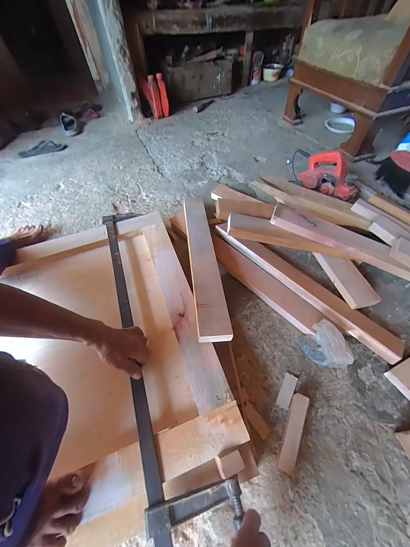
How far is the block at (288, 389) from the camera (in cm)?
52.0
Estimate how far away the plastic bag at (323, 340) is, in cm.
54.0
